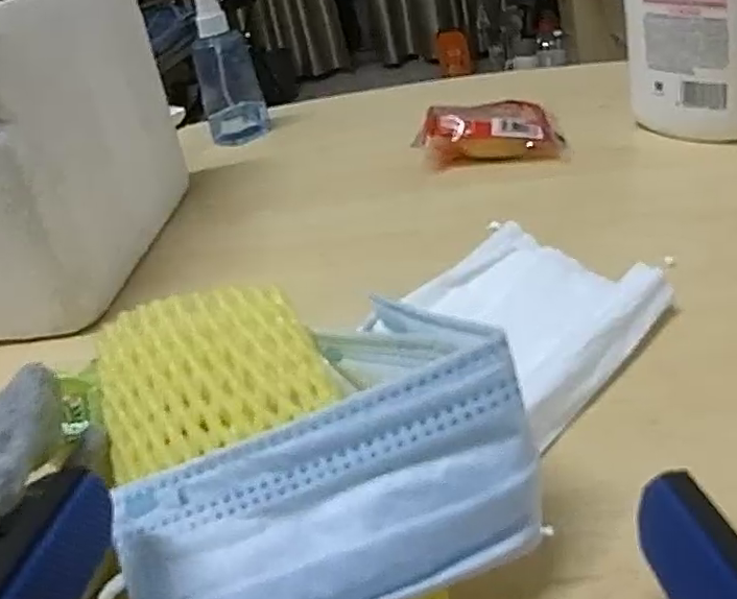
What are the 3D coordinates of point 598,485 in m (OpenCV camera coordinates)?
(0.063, 0.052, 0.164)

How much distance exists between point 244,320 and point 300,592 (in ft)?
0.299

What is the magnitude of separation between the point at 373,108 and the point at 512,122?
0.166 meters

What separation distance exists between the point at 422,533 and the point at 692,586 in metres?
0.053

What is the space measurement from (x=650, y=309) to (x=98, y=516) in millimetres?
184

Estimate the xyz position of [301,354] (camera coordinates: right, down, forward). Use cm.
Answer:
(-1.9, 1.5, 17.7)

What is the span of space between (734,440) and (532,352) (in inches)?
2.87

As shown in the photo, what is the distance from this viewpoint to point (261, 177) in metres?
0.404

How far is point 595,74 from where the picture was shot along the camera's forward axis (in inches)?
18.10

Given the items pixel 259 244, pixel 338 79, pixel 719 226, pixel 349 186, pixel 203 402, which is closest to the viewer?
pixel 203 402

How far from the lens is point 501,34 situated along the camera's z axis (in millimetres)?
2999

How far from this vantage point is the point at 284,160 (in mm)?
425

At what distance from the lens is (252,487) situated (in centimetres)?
12.4

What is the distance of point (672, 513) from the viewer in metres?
0.096

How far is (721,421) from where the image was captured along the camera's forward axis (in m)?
0.170

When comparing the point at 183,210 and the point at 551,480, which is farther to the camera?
the point at 183,210

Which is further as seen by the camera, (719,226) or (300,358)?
(719,226)

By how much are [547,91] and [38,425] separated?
41.6 cm

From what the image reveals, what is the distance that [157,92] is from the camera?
370 millimetres

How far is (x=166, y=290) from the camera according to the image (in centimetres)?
30.5

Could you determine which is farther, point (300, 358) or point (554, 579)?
point (300, 358)

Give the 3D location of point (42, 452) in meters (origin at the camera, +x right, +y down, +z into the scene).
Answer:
(-0.080, 0.038, 0.140)

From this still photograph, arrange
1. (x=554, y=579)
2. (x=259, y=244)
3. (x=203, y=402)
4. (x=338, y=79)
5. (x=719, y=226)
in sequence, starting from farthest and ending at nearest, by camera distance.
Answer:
1. (x=338, y=79)
2. (x=259, y=244)
3. (x=719, y=226)
4. (x=203, y=402)
5. (x=554, y=579)
